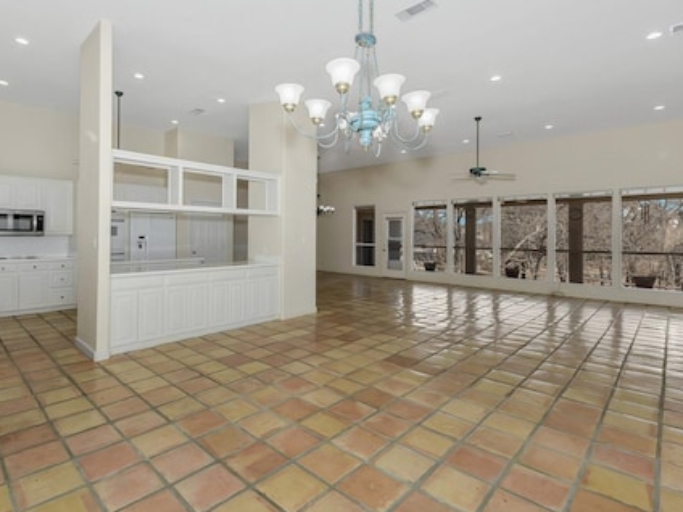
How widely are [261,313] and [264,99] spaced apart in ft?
10.2

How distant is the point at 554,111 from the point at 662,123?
7.69 ft

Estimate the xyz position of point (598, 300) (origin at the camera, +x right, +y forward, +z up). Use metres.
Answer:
(4.83, 8.03, -0.84)

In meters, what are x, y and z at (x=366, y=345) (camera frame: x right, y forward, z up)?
(0.24, 4.42, -0.99)

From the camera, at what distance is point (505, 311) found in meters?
6.61

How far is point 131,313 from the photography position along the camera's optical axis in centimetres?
393

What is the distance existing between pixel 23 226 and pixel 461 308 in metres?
6.88

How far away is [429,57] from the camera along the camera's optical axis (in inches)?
179

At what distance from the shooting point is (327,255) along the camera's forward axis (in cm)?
1214

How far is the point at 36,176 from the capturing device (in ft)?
18.9

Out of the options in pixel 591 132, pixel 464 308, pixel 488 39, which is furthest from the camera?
pixel 591 132

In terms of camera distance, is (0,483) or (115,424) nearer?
(0,483)

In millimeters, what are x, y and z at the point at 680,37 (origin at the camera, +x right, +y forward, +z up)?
(3404, 4341, 2226)

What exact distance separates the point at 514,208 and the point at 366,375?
7.08 metres

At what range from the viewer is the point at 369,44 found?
249 centimetres

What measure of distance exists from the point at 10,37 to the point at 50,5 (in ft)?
3.34

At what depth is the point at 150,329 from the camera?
4087 millimetres

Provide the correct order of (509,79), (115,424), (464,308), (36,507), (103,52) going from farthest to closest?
(464,308) > (509,79) > (103,52) > (115,424) > (36,507)

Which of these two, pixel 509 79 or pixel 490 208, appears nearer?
pixel 509 79

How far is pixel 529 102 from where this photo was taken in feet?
20.4

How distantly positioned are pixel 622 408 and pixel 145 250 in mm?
6764

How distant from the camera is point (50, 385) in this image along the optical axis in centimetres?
297

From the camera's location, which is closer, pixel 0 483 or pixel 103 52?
pixel 0 483
